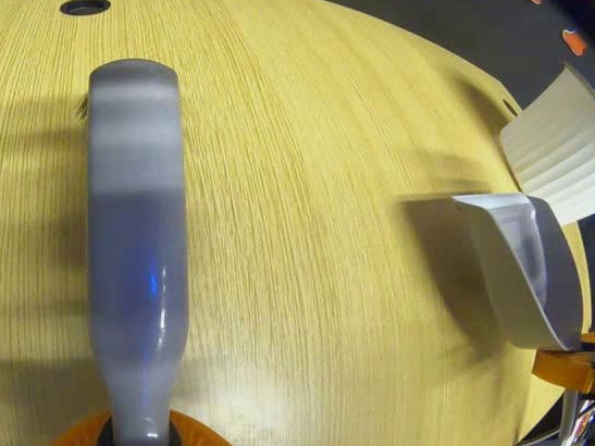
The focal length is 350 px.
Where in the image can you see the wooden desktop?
(314, 191)

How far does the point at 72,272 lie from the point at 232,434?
13.7 cm

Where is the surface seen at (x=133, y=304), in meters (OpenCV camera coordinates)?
(-0.048, 0.027, 0.092)

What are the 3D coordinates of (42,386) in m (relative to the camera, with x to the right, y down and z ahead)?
(-0.120, 0.095, 0.120)

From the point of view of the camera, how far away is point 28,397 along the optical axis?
0.114 metres

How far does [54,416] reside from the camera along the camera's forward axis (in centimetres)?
11.7

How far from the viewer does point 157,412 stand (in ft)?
0.297

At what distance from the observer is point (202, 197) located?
0.668 feet

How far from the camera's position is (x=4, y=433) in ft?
0.323

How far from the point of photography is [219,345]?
0.173 meters

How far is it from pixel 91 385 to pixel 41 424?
1.53 inches

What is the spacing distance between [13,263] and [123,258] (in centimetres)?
10.6

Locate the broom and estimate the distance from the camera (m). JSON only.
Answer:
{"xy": [137, 257], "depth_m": 0.096}

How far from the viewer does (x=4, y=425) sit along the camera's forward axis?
100 millimetres

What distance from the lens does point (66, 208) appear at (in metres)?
0.163

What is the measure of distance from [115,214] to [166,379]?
0.206ft
